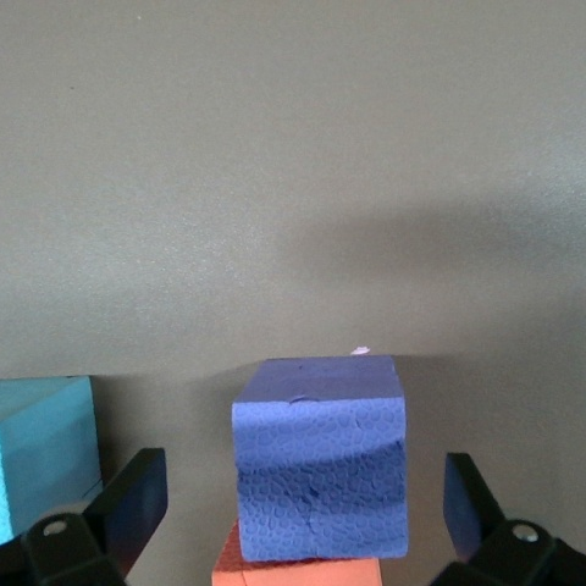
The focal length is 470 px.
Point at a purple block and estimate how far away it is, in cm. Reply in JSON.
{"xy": [321, 470], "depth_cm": 16.2}
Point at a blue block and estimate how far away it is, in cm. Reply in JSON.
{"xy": [15, 447], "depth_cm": 17.0}
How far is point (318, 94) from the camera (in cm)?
20.8
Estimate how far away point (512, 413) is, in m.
0.219
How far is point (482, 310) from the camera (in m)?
0.215
